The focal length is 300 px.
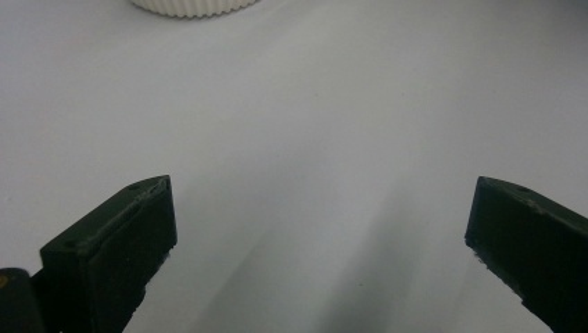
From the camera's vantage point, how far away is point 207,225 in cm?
13.8

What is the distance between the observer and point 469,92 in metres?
0.20

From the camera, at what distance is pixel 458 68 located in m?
0.21

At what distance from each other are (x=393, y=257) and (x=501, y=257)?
0.187 ft

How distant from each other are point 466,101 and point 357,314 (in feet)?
0.49

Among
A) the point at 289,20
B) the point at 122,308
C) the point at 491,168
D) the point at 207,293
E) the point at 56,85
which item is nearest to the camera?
the point at 122,308

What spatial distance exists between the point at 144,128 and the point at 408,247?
151 millimetres

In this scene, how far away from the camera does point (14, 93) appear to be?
7.07 inches

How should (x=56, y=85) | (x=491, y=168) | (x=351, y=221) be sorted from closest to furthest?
(x=351, y=221) < (x=491, y=168) < (x=56, y=85)

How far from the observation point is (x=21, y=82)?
0.18 metres

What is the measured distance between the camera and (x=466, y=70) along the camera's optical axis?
20.8 centimetres

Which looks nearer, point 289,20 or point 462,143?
point 462,143

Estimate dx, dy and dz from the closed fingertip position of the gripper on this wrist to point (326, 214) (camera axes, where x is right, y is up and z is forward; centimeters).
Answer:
(0.6, -1.5, 3.0)

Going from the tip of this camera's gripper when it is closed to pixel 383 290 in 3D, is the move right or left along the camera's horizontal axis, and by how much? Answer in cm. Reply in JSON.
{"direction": "right", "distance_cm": 2.8}

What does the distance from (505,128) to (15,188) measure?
10.45 inches

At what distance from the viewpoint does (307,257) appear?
13.2 cm

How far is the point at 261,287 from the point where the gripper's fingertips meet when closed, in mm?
49

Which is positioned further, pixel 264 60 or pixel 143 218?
pixel 264 60

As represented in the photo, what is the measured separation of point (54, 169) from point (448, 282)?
0.638ft

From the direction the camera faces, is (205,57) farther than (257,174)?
Yes

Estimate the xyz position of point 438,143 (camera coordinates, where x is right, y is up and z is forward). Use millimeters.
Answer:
(82, 13, 171)

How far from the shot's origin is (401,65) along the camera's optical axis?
8.18 inches

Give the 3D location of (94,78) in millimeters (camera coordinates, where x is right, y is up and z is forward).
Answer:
(-126, 56, 189)

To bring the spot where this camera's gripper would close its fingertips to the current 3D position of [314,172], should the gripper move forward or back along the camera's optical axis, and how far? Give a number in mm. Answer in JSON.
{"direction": "forward", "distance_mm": 43}

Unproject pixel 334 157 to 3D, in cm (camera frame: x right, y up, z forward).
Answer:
(2.2, 0.5, 16.2)

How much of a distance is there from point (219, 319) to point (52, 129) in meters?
0.14

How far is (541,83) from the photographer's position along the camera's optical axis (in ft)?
0.66
